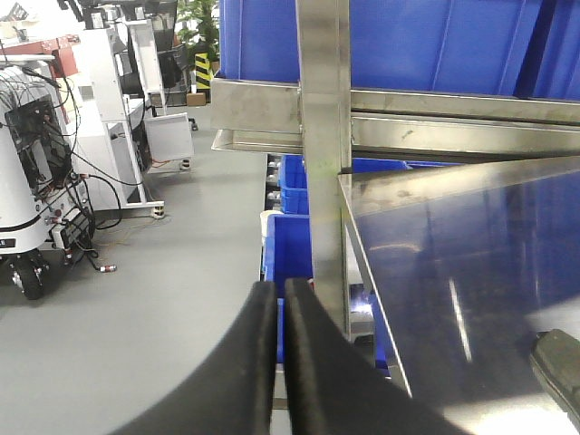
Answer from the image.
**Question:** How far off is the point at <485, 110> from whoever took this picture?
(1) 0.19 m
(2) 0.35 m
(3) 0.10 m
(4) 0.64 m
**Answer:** (4) 0.64 m

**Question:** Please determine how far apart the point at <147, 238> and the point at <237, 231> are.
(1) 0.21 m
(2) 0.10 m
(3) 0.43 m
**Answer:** (3) 0.43 m

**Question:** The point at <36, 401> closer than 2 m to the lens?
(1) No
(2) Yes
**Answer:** (2) Yes

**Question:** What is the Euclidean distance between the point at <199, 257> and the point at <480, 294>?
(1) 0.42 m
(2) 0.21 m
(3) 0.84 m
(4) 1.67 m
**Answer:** (4) 1.67 m

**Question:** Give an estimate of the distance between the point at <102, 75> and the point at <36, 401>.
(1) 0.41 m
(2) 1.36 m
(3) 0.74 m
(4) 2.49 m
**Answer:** (2) 1.36 m

